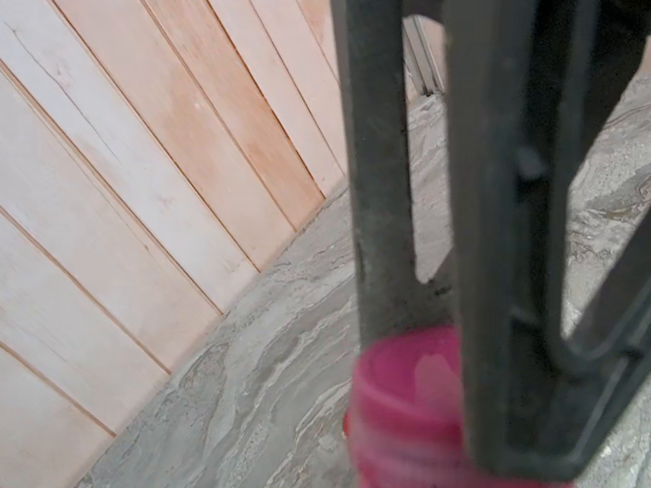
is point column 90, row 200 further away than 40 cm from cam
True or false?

True

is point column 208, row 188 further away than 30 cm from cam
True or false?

True

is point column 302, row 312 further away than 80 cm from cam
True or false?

False

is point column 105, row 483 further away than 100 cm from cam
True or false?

False

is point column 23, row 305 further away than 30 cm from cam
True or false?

True

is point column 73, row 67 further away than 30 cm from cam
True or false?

True

